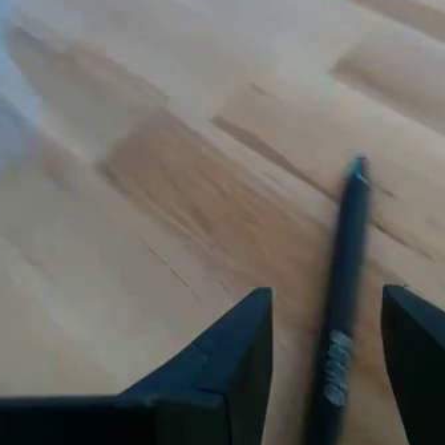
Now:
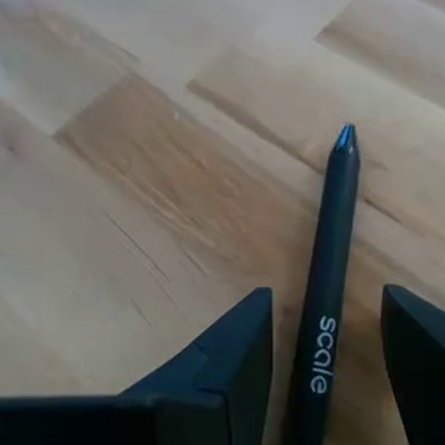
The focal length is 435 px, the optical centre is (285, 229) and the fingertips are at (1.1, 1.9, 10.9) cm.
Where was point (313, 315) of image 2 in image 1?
[328, 330]
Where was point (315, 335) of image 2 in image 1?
[327, 346]
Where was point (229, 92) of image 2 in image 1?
[250, 125]
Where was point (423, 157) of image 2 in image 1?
[429, 185]
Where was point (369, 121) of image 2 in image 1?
[380, 151]
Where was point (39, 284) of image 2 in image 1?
[81, 301]
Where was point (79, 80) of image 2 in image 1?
[112, 115]
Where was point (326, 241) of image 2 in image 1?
[341, 263]
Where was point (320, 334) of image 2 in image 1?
[331, 345]
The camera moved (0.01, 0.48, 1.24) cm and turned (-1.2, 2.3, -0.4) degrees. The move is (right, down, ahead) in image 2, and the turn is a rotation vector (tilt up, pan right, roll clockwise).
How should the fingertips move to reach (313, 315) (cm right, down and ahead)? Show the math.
Match in image 1: (328, 330)
Lens distortion: small
With the camera's turn undone = (328, 330) rotated by (1.2, -2.3, 0.4) degrees = (310, 320)
Parallax in y = 320 - 315 = 5 px, too small to triangulate
Depth ≈ 10.9 cm
Right of the camera = (x - centre x) · depth / focal length = (313 - 285) · 10.9 / 435 = 0.7 cm
Down from the camera = (y - centre y) · depth / focal length = (315 - 229) · 10.9 / 435 = 2.2 cm
Offset = (right, down, depth) - fingertips = (0.7, 2.2, 10.9) - (1.1, 1.9, 10.9) = (-0.4, 0.3, 0.0) cm
Between the fingers? yes
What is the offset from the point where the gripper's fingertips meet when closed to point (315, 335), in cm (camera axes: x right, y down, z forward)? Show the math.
Match in image 1: (327, 346)
Lens distortion: small
With the camera's turn undone = (327, 346) rotated by (1.2, -2.3, 0.4) degrees = (308, 336)
Parallax in x = 308 - 315 = -7 px, too small to triangulate
Depth ≈ 10.6 cm
Right of the camera = (x - centre x) · depth / focal length = (315 - 285) · 10.6 / 435 = 0.7 cm
Down from the camera = (y - centre y) · depth / focal length = (335 - 229) · 10.6 / 435 = 2.6 cm
Offset = (right, down, depth) - fingertips = (0.7, 2.6, 10.6) - (1.1, 1.9, 10.9) = (-0.4, 0.7, -0.3) cm
Between the fingers? yes
